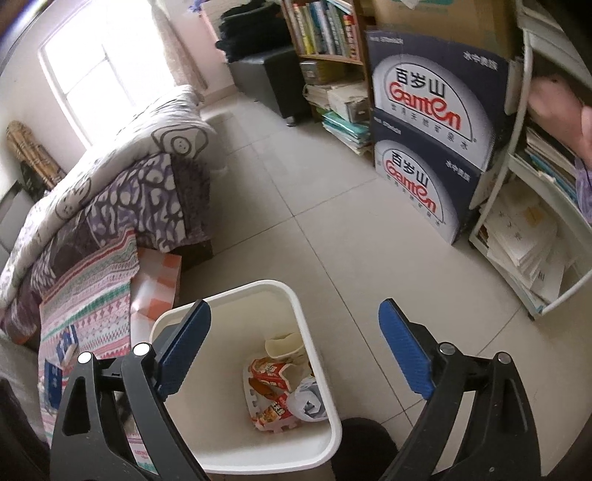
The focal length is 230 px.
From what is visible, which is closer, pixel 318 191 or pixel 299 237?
pixel 299 237

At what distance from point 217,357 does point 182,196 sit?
0.357 meters

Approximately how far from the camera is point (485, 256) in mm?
417

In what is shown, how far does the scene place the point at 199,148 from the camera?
509mm

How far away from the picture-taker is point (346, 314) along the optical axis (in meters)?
0.484

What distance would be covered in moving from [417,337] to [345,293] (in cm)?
44.9

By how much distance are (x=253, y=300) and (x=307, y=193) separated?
0.517m

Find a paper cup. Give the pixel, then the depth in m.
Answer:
(283, 344), 0.401 m

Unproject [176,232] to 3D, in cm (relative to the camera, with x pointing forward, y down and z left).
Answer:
(46.2, -2.2, 26.9)

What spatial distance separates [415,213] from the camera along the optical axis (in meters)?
0.587

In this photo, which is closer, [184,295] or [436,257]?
[436,257]

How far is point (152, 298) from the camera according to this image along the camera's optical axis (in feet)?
1.098

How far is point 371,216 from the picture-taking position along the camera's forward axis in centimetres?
62.0

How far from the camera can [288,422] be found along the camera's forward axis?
33.0 centimetres

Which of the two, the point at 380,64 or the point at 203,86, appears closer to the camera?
the point at 380,64

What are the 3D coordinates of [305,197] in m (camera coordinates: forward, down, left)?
(0.725, -0.141, -0.028)

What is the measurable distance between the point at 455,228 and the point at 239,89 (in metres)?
2.229

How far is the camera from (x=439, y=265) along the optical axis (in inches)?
19.00
